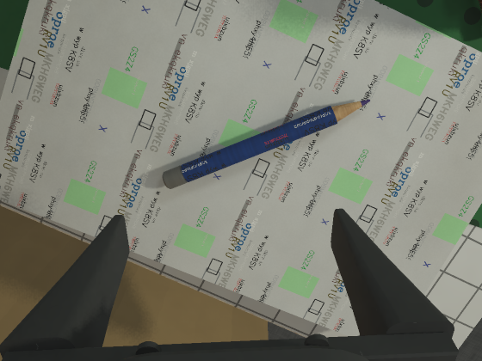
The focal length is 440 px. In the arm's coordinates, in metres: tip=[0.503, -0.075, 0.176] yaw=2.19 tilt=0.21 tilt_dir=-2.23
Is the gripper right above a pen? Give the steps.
Pen: pixel (258, 143)
Going straight down, the gripper lands at: (239, 162)
Gap right in the image ~ 0.010 m
Gap up in the image ~ 0.010 m
Image right, in the arm's axes = (cos(yaw), sin(yaw)) = (cos(2.19), sin(2.19)) = (-0.580, 0.814)
Image up, in the arm's axes = (-sin(yaw), cos(yaw)) = (-0.814, -0.580)
Move = gap right * image right + gap up * image up = 0.010 * (-0.580, 0.814) + 0.010 * (-0.814, -0.580) = (-0.014, 0.002) m
Goal = tip + move = (0.503, -0.075) + (-0.014, 0.002) = (0.489, -0.073) m
Distance to move = sqrt((-0.014)**2 + 0.002**2) = 0.014 m
Lined up (within 0.02 m)? 0.014 < 0.02, so yes
